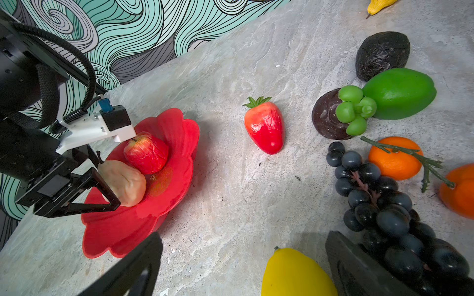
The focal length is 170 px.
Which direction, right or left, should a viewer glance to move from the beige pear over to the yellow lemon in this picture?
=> right
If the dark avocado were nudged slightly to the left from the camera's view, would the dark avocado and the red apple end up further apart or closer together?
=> closer together
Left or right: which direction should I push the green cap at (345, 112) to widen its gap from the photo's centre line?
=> right
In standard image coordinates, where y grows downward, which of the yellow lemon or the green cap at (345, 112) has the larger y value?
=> the yellow lemon
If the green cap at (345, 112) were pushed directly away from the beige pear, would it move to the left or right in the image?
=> right
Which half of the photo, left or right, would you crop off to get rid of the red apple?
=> left
